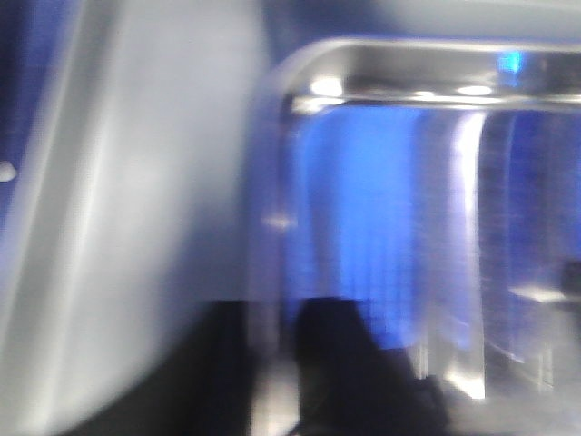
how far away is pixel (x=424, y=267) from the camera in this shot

about 183 millimetres

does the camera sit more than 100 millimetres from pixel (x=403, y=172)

yep

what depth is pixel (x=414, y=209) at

about 185 millimetres

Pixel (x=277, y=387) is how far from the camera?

about 103 millimetres

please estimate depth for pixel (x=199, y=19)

about 183 millimetres

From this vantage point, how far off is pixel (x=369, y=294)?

about 183 millimetres

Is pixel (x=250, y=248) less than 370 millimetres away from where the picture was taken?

yep

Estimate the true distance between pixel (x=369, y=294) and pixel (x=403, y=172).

about 53 millimetres

